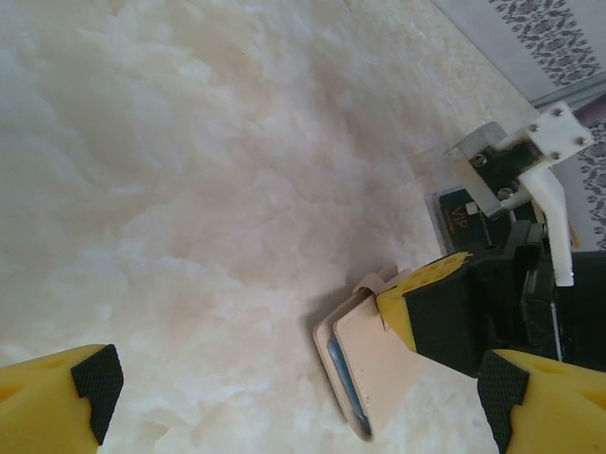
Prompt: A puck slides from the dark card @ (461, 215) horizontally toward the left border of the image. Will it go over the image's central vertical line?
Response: yes

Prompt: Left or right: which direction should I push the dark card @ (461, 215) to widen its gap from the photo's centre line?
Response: right

